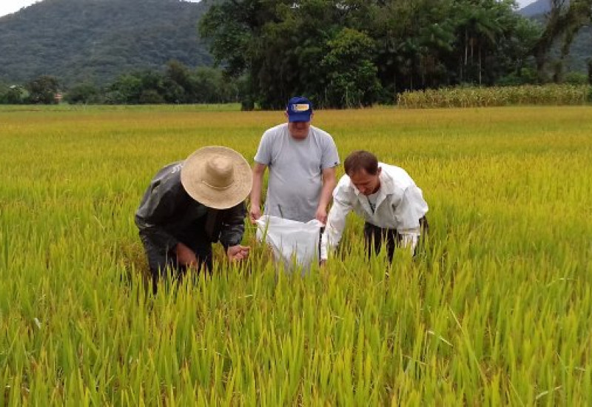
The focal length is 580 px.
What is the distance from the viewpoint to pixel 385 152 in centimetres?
834

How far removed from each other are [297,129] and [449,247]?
1146 millimetres

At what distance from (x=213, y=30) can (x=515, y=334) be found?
4149 cm

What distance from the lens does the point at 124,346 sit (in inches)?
69.0

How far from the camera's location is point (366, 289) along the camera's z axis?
2.14 metres

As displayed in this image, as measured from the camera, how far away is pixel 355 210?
3.21 metres

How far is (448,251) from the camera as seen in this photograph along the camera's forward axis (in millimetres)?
2896

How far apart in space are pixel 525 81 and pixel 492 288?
41.6 metres

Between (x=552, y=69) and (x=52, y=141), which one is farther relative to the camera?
(x=552, y=69)

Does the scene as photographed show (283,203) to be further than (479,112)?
No

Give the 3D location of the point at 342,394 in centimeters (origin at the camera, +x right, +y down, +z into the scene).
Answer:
(11, 45, 138)

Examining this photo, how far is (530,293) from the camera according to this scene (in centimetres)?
218

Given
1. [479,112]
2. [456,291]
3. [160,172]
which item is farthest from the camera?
[479,112]

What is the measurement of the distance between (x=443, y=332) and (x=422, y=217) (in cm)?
134

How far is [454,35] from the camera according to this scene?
129 ft

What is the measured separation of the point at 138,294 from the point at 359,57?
34477mm

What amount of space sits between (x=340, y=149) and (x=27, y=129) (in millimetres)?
10671

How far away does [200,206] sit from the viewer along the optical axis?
2670 mm

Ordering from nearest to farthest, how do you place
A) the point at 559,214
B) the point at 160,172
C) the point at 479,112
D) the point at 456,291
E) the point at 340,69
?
1. the point at 456,291
2. the point at 160,172
3. the point at 559,214
4. the point at 479,112
5. the point at 340,69

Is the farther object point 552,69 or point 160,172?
point 552,69

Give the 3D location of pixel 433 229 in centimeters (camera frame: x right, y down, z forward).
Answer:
(87, 16, 368)

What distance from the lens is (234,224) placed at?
2758 mm

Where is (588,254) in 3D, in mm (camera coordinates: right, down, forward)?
(1390, 241, 2754)
